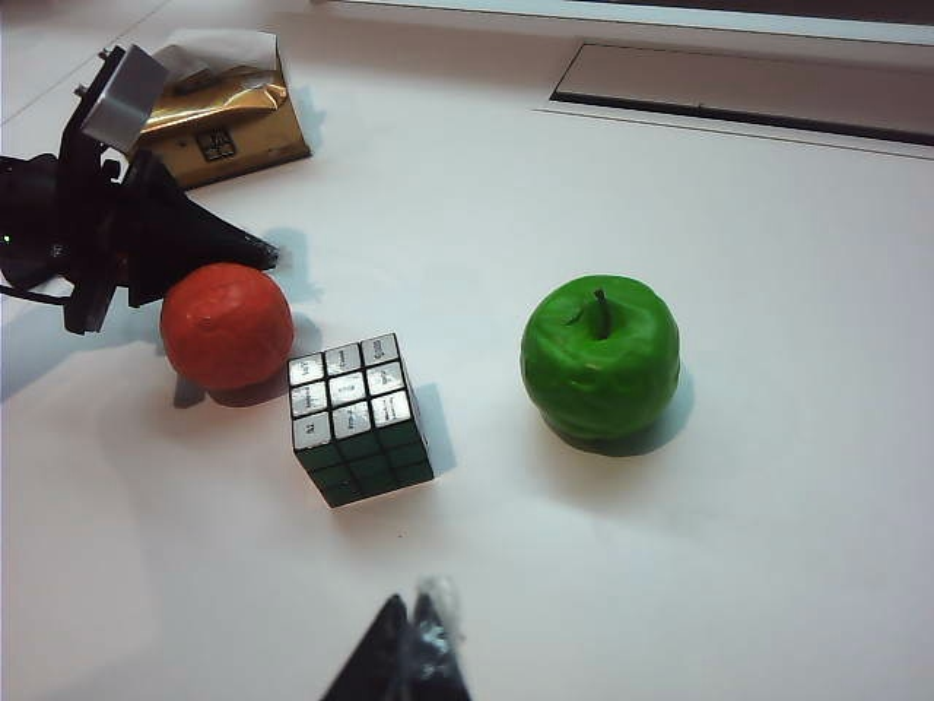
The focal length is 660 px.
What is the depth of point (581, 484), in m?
0.34
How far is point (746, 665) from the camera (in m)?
0.28
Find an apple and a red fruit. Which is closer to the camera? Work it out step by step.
Apple: at (601, 365), depth ≈ 29.9 cm
Red fruit: at (225, 327), depth ≈ 36.1 cm
Compare the depths: 29.9 < 36.1
Closer: apple
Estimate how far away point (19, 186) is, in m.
0.35
